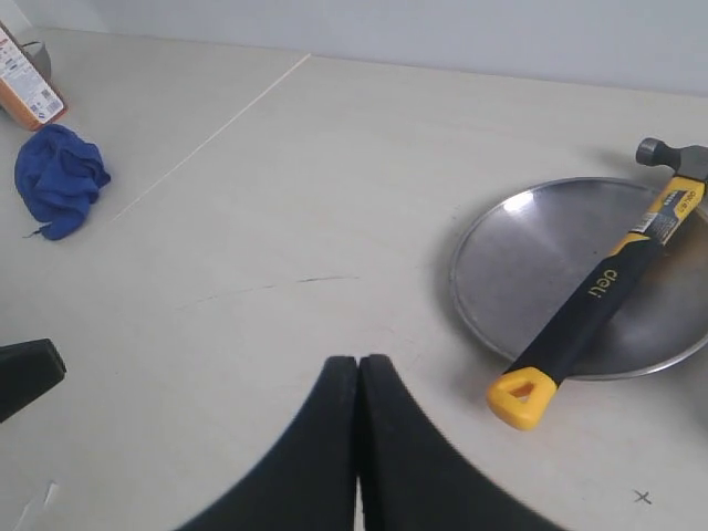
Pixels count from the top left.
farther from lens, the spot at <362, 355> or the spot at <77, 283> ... The spot at <77, 283>.
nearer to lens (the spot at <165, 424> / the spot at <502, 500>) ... The spot at <502, 500>.
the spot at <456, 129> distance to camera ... 62.6 cm.
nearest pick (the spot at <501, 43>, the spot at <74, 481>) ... The spot at <74, 481>.
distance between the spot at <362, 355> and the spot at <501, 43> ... 41.1 cm.
